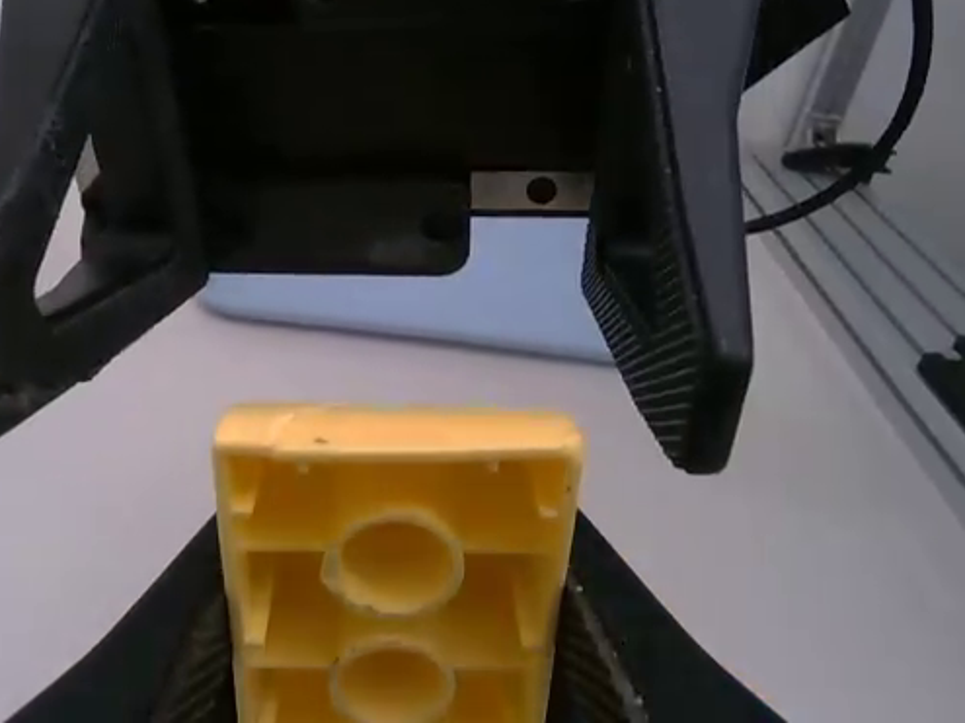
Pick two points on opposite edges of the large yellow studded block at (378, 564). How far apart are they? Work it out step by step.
Physical span ≈ 3.2 cm
Edge pixels: (225, 564), (566, 564)
Apparent span = 566 - 225 = 341 px
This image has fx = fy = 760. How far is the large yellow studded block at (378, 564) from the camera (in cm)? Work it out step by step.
Depth = focal length · physical span / apparent span = 760 · 3.2 / 341 = 7.1 cm
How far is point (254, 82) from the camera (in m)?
0.138
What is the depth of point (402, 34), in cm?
13.0
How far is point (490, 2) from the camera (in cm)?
12.5
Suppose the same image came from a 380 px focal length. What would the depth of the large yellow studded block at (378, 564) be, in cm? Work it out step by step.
Depth = focal length · physical span / apparent span = 380 · 3.2 / 341 = 3.6 cm
